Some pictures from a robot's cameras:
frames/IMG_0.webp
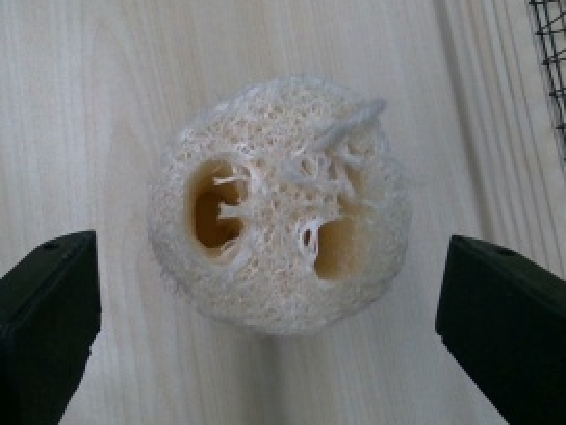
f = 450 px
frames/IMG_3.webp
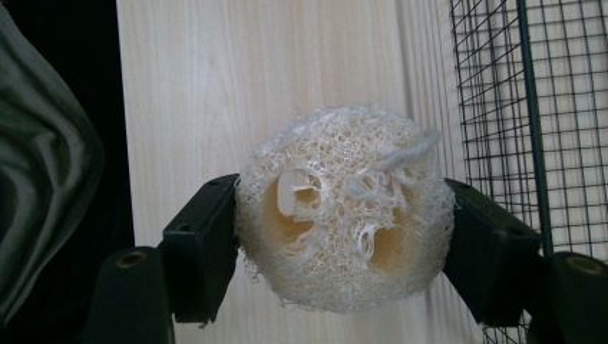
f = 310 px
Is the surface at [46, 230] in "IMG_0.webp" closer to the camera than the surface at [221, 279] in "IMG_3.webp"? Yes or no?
no

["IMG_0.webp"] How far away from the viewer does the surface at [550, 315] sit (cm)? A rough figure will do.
7 centimetres

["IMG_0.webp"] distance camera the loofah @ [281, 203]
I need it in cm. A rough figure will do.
11 centimetres

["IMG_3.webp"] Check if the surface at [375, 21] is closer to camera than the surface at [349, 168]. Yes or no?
no

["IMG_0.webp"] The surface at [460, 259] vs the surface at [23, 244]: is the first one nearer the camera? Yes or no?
yes

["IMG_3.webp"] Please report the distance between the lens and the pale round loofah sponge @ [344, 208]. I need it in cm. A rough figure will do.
7 centimetres

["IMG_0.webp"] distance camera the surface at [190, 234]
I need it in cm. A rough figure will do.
11 centimetres

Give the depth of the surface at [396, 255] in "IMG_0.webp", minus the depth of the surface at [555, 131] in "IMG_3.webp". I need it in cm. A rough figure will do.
-11 centimetres

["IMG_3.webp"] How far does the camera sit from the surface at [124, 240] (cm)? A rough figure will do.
33 centimetres

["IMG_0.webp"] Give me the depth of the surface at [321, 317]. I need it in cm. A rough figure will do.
11 centimetres

